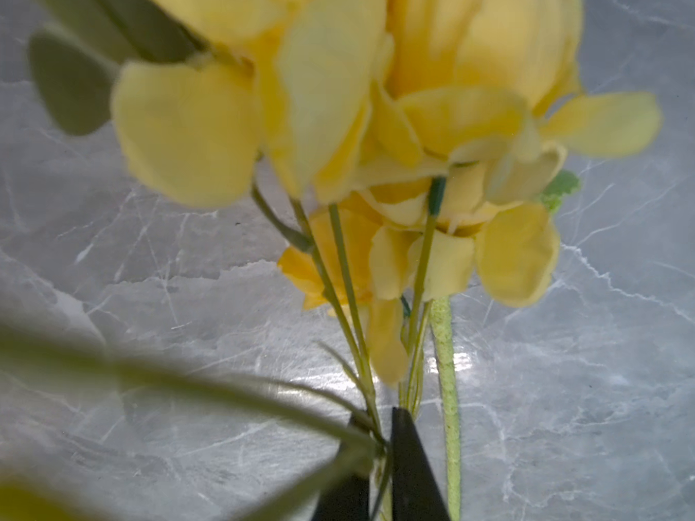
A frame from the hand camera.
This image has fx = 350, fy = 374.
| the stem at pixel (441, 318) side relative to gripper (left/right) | Right |
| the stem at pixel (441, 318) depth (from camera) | 6.0 inches |
